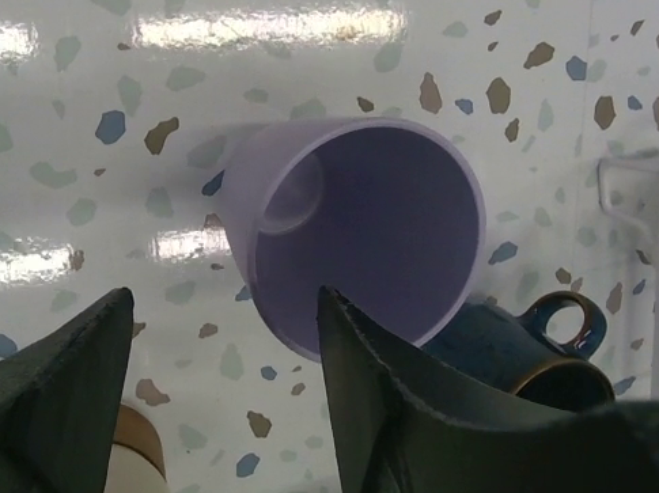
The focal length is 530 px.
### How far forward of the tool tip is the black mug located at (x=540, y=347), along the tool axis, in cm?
2.9

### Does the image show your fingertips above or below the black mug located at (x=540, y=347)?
above

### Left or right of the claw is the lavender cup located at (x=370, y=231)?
right

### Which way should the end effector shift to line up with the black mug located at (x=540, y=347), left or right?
right

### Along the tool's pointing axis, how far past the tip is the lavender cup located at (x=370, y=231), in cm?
5.9

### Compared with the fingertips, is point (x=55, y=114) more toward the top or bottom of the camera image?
top

